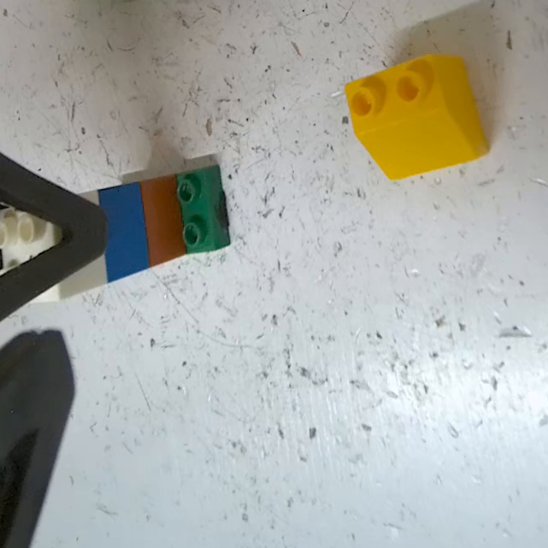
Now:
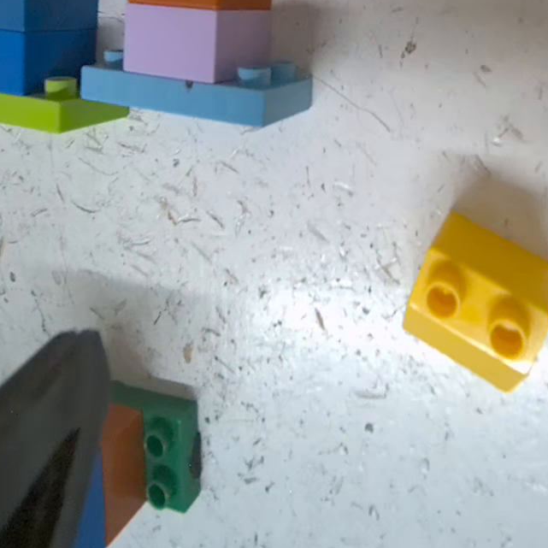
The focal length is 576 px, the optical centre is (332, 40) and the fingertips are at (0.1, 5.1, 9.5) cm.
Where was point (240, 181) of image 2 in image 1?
out of view
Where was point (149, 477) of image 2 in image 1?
[185, 223]
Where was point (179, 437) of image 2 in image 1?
[205, 188]
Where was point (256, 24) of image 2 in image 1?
out of view
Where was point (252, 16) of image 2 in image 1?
out of view
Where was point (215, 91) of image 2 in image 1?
out of view
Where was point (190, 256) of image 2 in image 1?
[201, 47]
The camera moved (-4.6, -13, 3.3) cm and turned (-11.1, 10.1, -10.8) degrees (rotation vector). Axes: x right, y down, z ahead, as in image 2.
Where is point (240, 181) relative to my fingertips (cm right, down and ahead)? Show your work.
Match in image 1: out of view, so can't triangulate
Depth ≈ 19.3 cm
Right of the camera ≈ -3.1 cm
Down from the camera ≈ 4.4 cm
From the fingertips = (right, down, depth) - fingertips = (-3.1, 4.4, 19.3) - (0.1, 5.1, 9.5) = (-3.2, -0.7, 9.8) cm
Between the fingers? no
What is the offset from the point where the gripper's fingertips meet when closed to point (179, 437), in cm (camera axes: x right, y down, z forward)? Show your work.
Match in image 1: (205, 188)
Lens distortion: small
Corrected for the turn = (205, 188) rotated by (11.1, -10.1, 10.8) degrees = (82, 42)
Disparity in y = 42 - 437 = -395 px
Pixels from centre = 42 - 40 = 2 px
Depth = (focal length * move down - pixels from centre * move ahead) / disparity = (576 * (-13) - 2 * 3.3) / (-395) = (-7488 - 6.6) / (-395) = -7494.6 / (-395) = 19.0 cm
Right of the camera ≈ -5.1 cm
Down from the camera ≈ 12.3 cm
From the fingertips = (right, down, depth) - fingertips = (-5.1, 12.3, 19.0) - (0.1, 5.1, 9.5) = (-5.2, 7.2, 9.5) cm
Between the fingers? no
